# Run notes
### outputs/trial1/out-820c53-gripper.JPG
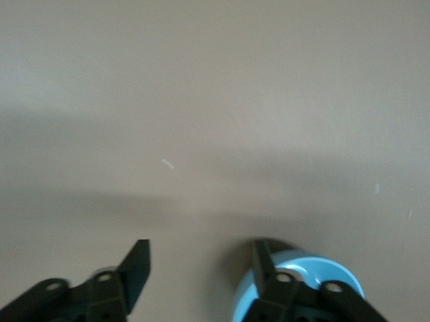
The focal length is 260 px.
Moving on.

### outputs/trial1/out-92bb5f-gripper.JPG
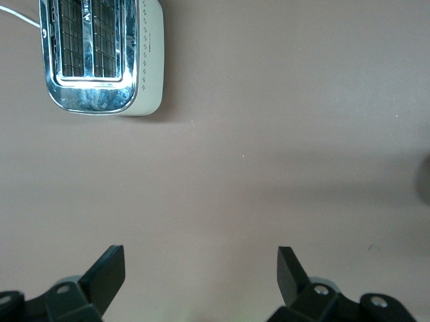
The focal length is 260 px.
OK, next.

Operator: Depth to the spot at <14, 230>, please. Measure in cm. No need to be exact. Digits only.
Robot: 65
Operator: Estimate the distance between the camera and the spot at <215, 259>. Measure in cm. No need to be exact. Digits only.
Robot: 63
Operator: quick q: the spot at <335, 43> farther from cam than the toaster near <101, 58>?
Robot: yes
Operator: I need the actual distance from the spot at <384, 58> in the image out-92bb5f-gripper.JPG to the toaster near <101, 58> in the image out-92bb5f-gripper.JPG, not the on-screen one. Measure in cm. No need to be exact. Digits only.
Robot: 56
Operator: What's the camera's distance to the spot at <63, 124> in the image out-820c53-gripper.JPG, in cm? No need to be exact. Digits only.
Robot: 24
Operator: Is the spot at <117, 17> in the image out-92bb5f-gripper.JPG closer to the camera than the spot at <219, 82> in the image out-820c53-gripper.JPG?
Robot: no
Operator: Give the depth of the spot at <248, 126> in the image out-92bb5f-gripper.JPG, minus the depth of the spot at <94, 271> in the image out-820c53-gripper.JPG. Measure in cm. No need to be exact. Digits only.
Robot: 32
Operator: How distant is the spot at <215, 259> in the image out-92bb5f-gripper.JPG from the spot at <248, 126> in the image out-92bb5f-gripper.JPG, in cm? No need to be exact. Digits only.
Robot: 33
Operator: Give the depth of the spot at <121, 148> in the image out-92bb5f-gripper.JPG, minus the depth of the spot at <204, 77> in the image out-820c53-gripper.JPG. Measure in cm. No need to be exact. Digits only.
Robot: 35
